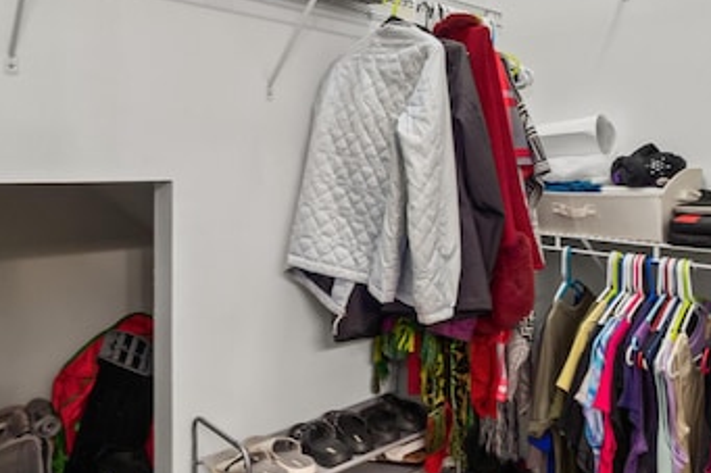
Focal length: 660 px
[INFO] the white storage box range from camera: 5.2 ft
[INFO] depth to pixel (x=582, y=80): 6.4 ft
[INFO] camera range to pixel (x=589, y=209): 5.4 ft
[INFO] distance from camera to pixel (x=76, y=371): 6.2 ft
[INFO] depth at pixel (x=382, y=88): 4.8 ft
[INFO] the white storage box located at (x=616, y=209) distance from pixel (x=76, y=371): 5.1 ft
[INFO] dist pixel (x=582, y=80) to pixel (x=589, y=209): 1.6 ft
